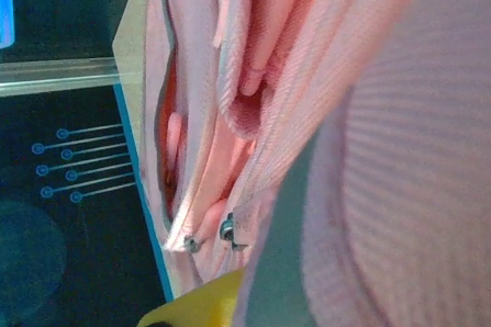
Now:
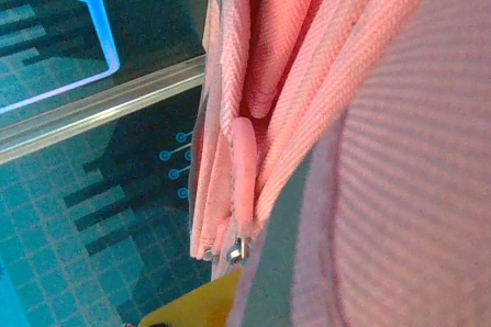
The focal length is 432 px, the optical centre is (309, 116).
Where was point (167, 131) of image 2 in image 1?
[48, 124]
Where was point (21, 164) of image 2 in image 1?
out of view
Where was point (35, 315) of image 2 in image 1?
out of view
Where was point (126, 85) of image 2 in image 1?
[15, 65]
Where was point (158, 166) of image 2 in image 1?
[27, 158]
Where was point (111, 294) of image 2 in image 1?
out of view
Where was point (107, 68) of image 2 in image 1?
out of view
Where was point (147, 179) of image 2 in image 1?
[9, 169]
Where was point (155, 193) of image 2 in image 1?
[14, 186]
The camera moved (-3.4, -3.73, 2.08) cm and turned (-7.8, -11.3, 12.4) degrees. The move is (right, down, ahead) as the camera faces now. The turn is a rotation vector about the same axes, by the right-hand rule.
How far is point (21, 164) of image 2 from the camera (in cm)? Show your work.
In image 1: out of view, so can't triangulate
Estimated depth: about 68.5 cm
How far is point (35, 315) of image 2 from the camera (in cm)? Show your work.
In image 1: out of view, so can't triangulate
Estimated depth: about 63.7 cm
